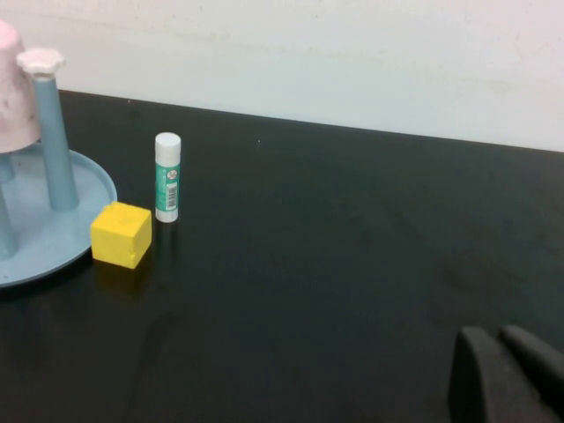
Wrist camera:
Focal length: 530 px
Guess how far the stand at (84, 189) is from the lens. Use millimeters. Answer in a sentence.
The estimated depth of the stand at (84, 189) from the camera is 432mm.
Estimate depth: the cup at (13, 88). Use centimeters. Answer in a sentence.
The distance from the camera to the cup at (13, 88) is 33cm.
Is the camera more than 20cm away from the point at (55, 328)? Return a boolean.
True
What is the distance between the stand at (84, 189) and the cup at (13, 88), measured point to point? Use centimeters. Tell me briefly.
Straight-line distance, the stand at (84, 189) to the cup at (13, 88): 12cm.
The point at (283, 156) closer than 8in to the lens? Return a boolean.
False
